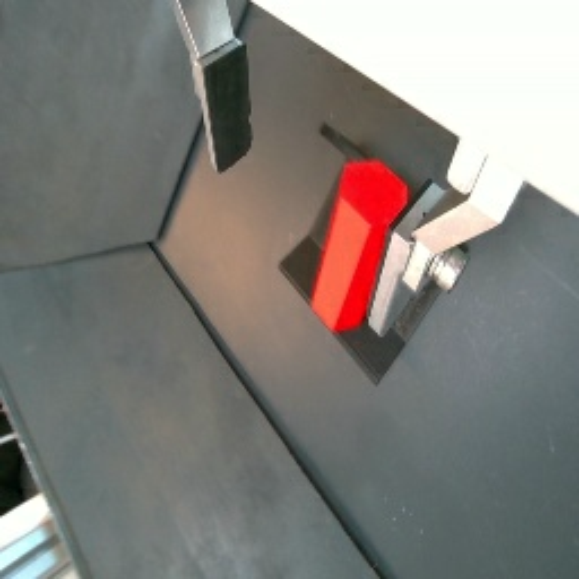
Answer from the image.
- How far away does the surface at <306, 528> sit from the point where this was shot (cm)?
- Approximately 34.4 cm
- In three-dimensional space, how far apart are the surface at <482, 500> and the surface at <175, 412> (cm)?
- Approximately 30.0 cm
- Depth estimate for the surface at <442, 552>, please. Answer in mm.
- Approximately 310 mm
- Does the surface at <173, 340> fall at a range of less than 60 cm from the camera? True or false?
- True
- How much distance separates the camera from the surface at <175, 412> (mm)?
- Approximately 384 mm
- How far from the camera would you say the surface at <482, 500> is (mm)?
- Approximately 291 mm
